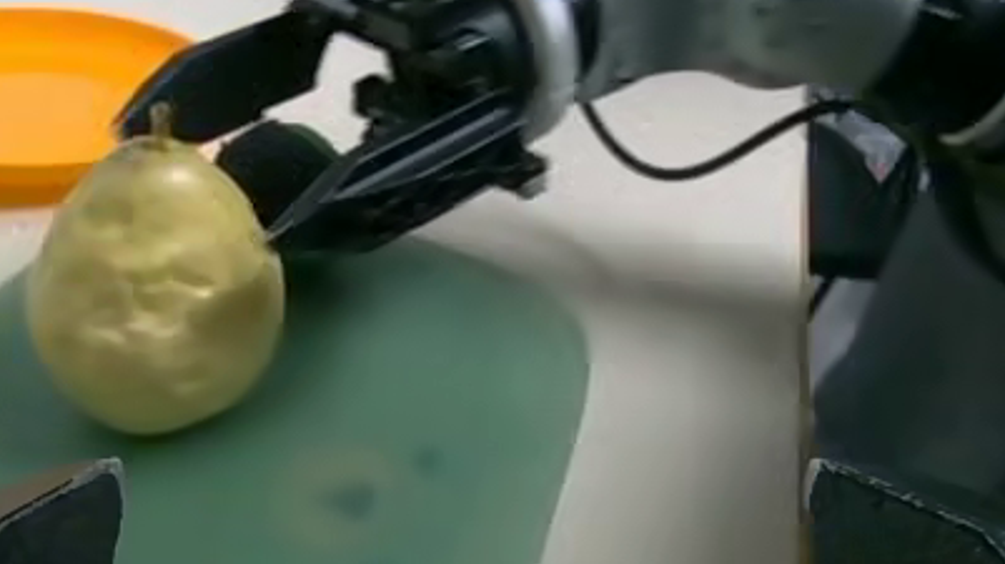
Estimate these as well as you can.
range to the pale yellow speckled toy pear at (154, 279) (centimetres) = 26.0
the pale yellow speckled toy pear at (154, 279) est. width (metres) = 0.073
